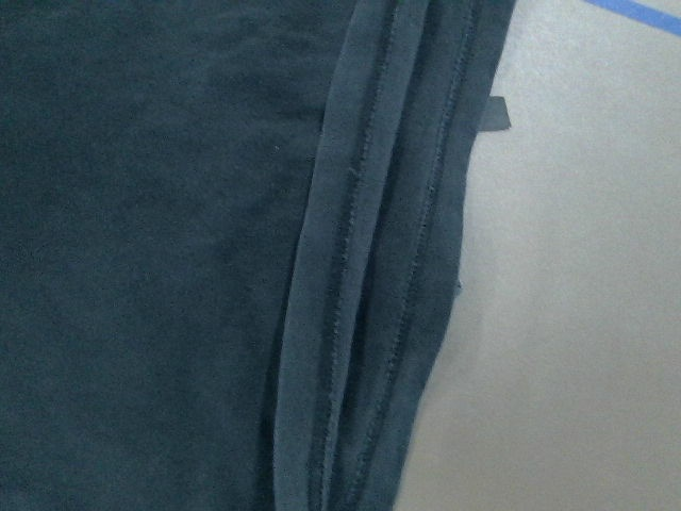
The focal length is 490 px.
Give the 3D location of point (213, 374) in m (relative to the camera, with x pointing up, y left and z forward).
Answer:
(-0.049, 0.053, 0.202)

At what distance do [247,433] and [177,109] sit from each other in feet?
0.468

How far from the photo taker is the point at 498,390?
21.8 cm

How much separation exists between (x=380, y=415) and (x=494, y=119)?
0.148 metres

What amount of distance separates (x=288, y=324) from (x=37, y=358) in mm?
100

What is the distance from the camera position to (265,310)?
208 millimetres

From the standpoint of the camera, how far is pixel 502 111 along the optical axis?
0.782 ft

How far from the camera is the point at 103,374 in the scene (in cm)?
19.8

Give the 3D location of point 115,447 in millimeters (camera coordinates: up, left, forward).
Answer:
(-77, 90, 195)

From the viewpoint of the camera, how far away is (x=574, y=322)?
0.226 m

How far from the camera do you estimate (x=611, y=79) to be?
24.5 centimetres

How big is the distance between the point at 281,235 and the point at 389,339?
6.4 centimetres

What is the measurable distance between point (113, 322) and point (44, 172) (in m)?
0.071

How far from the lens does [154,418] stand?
0.198 metres

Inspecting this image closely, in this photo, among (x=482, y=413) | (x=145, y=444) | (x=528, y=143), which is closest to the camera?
(x=145, y=444)

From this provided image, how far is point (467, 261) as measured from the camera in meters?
0.227

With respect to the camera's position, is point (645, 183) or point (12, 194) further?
point (645, 183)

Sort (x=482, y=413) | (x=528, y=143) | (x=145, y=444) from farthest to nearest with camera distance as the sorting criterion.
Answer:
1. (x=528, y=143)
2. (x=482, y=413)
3. (x=145, y=444)

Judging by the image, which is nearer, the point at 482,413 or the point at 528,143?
the point at 482,413

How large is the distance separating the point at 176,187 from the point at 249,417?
10.2 centimetres

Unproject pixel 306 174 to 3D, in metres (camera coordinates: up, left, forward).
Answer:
(0.035, 0.015, 0.218)

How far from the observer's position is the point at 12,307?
0.649 feet
